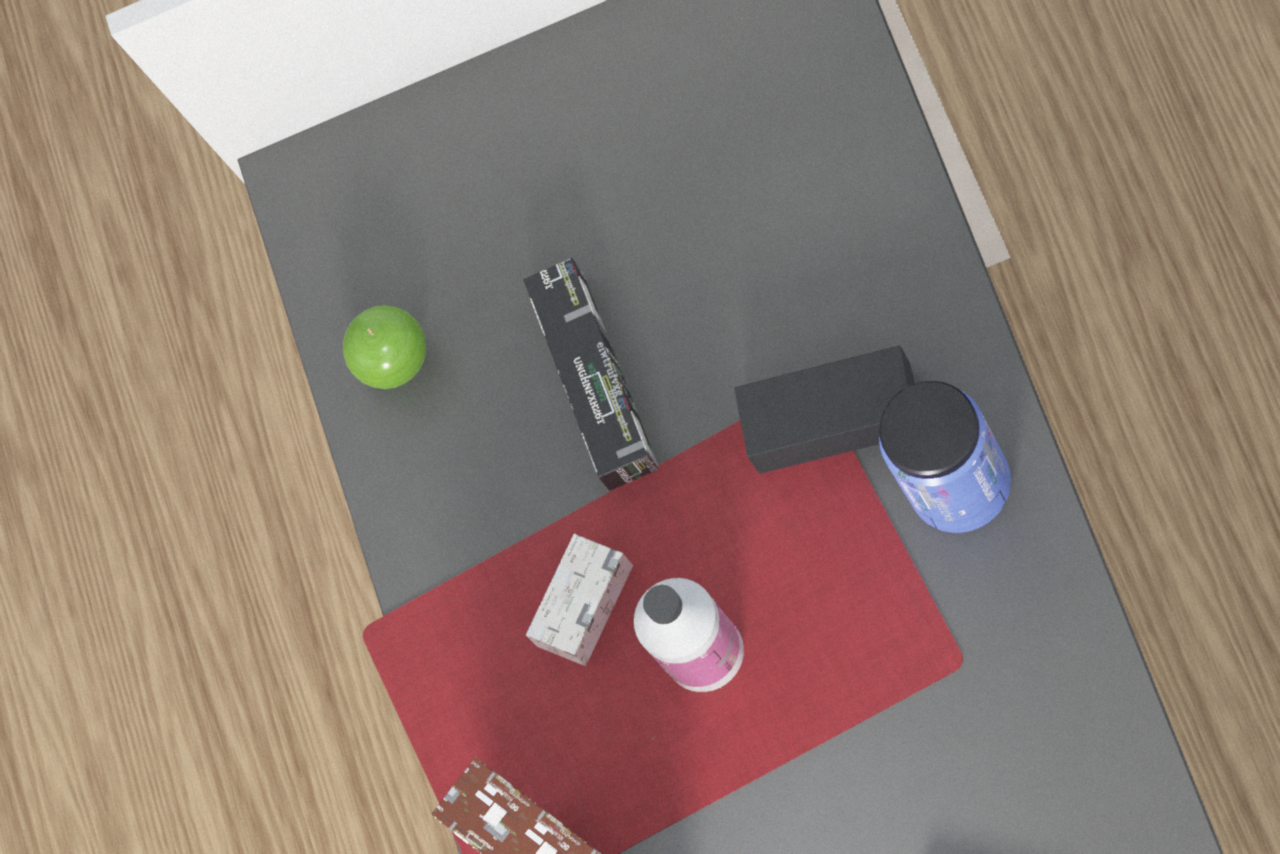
Give me the range from the camera to the box at pixel (820, 409). Give it in cm. No need to be exact. Spell it out.
=> three hundred twenty-eight centimetres
Give the depth of the bottle at pixel (688, 634) relative to the camera. Give it in cm. No need to be exact. Spell it out.
=> three hundred seventeen centimetres
What's the straight distance from the spot at pixel (1138, 241) over to the box at pixel (820, 409), in cm? No need to be exact. Spell it out.
=> one hundred seven centimetres
Say the depth of the jar at pixel (944, 456). Give it in cm. No need to be exact. Spell it out.
=> three hundred thirteen centimetres
Order the spot at pixel (1270, 229) and the spot at pixel (875, 31) by distance to the camera: which is closest?
=> the spot at pixel (875, 31)
Depth reading at the spot at pixel (1074, 460), in cm? No need to be exact. Spell it out.
=> four hundred twenty centimetres
Using depth, how far is the bottle at pixel (688, 634) from the jar at pixel (944, 456), in cm? No need to be exact. Spell it out.
=> twenty-five centimetres
